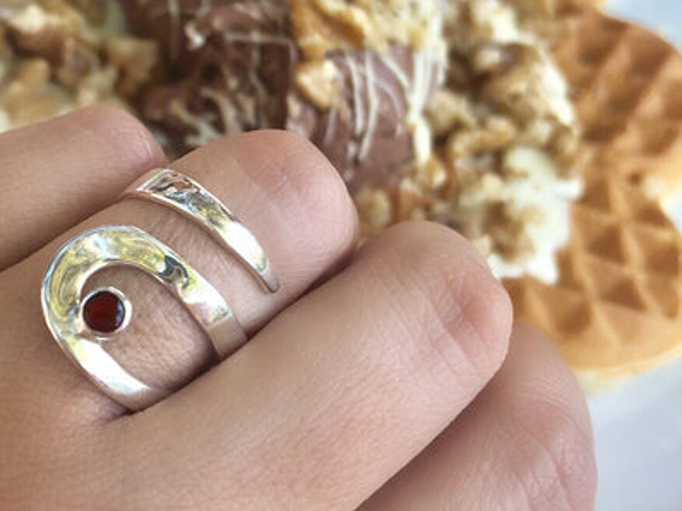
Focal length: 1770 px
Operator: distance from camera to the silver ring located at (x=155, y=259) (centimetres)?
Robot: Roughly 21.1 centimetres.
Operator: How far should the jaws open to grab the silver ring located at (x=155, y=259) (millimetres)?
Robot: Something like 21 millimetres.
